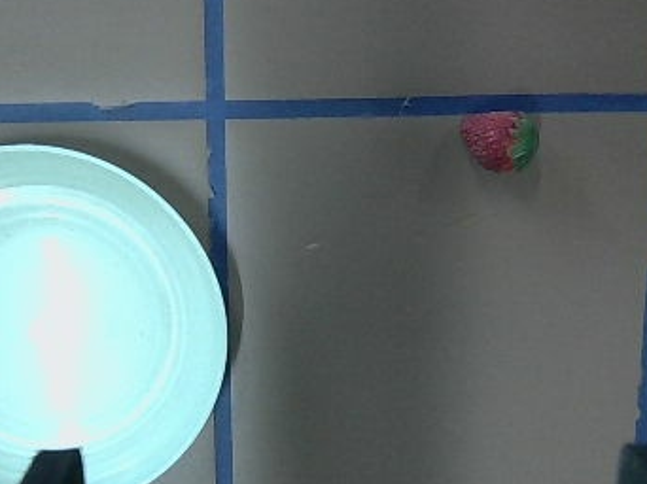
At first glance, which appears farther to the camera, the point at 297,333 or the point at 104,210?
the point at 297,333

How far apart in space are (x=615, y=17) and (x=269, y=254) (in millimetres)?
217

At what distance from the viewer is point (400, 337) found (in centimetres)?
48.8

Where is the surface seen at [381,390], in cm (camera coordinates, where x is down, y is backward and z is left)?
(8.3, -49.3, -3.2)

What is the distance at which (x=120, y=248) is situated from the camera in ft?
1.516

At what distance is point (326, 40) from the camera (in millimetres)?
458

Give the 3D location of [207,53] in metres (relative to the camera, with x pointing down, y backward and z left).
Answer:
(-0.097, -0.455, 0.060)

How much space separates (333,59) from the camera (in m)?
0.460

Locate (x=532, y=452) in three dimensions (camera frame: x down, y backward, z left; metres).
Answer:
(0.120, -0.506, -0.118)

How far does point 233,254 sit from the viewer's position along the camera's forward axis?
1.557ft

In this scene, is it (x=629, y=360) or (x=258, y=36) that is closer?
(x=258, y=36)

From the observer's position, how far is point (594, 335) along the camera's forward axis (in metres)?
0.495

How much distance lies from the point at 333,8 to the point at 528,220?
153mm

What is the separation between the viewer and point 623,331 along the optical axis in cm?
49.6

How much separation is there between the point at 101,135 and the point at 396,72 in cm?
15.7

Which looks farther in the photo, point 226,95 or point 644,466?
point 226,95

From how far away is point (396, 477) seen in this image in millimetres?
504

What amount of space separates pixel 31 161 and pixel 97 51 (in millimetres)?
66

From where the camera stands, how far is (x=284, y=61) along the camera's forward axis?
1.503ft

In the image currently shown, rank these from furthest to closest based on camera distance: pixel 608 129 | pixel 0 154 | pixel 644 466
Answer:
pixel 608 129 → pixel 0 154 → pixel 644 466

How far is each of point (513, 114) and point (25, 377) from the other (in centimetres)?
29.3

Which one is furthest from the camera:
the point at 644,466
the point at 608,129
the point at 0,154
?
the point at 608,129

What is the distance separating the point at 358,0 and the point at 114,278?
0.193m
